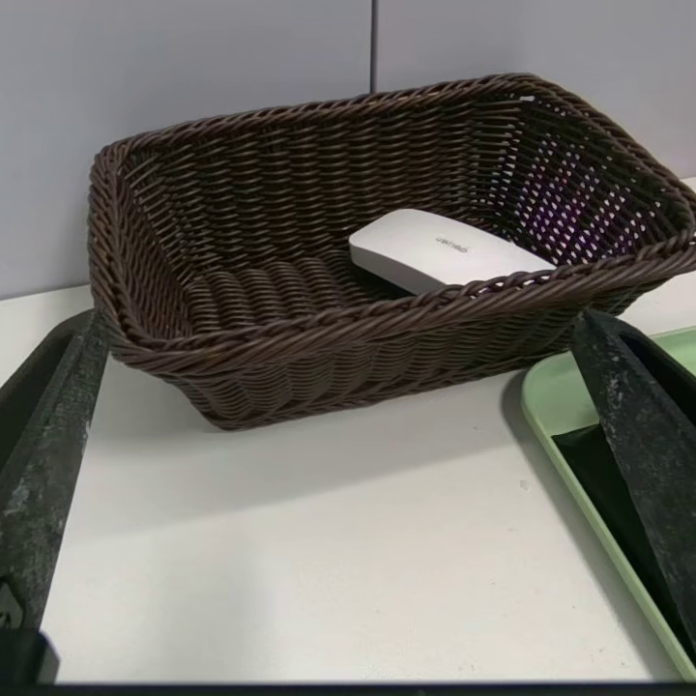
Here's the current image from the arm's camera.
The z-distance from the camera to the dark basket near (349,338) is twenty-six centimetres.
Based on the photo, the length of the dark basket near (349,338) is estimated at twenty-nine centimetres.
